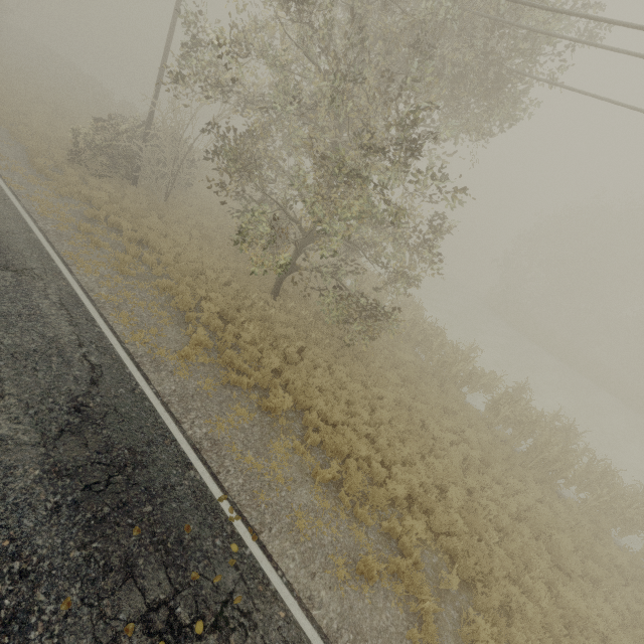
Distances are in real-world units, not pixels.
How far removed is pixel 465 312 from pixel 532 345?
8.00 m

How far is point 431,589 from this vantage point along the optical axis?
708 centimetres

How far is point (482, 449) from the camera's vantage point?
12.6 meters

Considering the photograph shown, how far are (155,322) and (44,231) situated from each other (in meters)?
5.66

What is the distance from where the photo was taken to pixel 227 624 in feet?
16.3

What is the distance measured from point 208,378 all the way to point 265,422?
6.52 feet

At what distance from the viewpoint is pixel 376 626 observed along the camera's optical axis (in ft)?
19.8

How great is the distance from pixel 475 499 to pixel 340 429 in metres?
4.94

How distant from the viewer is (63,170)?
16281 mm

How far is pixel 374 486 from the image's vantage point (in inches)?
320

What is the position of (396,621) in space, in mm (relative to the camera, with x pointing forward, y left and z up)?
(6246, -1454, -5807)

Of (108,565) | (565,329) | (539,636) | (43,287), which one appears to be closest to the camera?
(108,565)

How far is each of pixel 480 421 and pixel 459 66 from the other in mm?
12552

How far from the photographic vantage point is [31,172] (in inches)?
575

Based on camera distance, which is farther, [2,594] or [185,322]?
[185,322]

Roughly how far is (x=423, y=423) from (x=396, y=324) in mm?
4009

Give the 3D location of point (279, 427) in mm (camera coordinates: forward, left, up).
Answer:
(8898, 1182, -2906)

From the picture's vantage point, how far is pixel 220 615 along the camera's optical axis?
5.01 meters

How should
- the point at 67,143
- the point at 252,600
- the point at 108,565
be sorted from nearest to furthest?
the point at 108,565 → the point at 252,600 → the point at 67,143

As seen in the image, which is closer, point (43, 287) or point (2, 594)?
point (2, 594)

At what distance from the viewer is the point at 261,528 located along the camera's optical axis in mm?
6488

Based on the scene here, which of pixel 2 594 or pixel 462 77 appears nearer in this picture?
pixel 2 594
